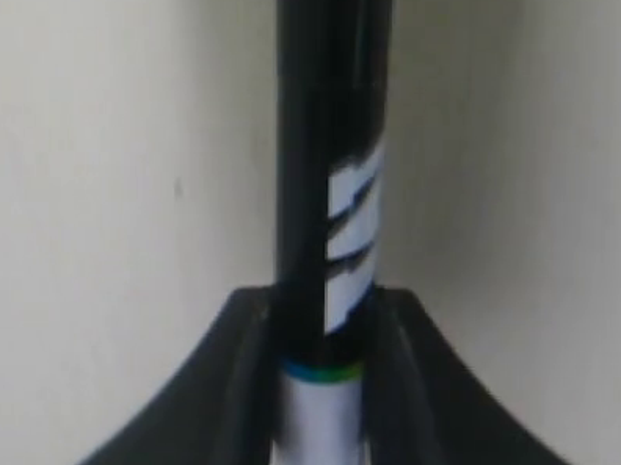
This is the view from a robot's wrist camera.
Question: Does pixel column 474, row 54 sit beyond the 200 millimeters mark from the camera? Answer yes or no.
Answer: no

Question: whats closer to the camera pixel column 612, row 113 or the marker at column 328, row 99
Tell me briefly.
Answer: The marker at column 328, row 99 is in front.

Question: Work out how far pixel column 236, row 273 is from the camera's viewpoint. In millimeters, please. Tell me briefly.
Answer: I'd estimate 151 millimeters.

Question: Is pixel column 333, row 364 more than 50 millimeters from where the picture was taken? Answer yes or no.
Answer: yes

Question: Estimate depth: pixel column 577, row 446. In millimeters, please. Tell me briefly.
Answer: Depth: 155 millimeters.

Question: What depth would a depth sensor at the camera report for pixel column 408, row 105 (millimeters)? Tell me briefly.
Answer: Around 130 millimeters.

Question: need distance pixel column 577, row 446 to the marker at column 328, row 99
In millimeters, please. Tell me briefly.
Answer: 101 millimeters or so.

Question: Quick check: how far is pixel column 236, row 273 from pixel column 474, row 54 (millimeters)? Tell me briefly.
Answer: Approximately 61 millimeters.

